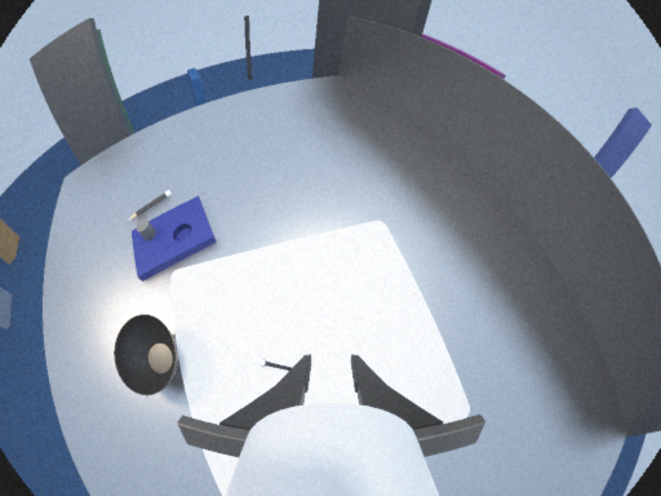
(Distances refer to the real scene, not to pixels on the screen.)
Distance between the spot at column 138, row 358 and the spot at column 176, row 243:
6.6 in
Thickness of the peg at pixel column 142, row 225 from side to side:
0.9 in
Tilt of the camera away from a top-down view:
31°
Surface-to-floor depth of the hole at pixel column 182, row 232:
0.5 in
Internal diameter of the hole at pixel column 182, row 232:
1.3 in
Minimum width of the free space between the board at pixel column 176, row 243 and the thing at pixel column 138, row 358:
3.0 in
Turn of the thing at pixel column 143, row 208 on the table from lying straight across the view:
42°
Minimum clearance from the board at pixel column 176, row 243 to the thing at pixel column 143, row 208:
1.6 in
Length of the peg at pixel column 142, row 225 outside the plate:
1.0 in
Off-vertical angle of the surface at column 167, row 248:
90°
